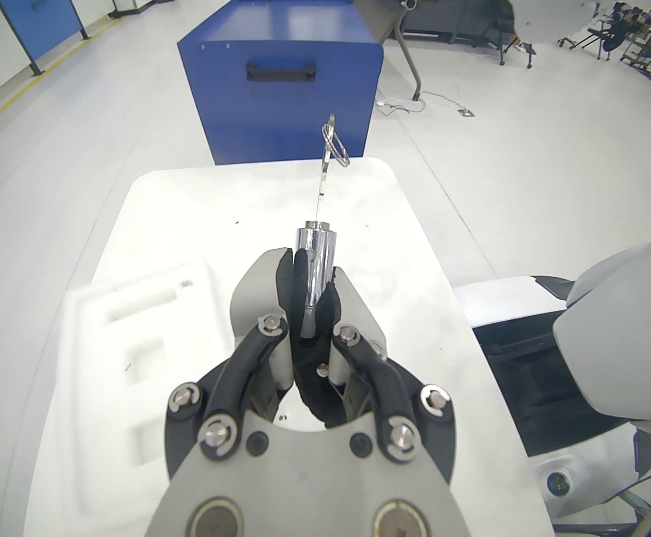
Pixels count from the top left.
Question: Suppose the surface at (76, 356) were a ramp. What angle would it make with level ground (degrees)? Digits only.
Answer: 10

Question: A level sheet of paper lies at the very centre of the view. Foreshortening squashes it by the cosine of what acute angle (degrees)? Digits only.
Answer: 35

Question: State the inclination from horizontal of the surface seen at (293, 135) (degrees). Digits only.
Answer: 86

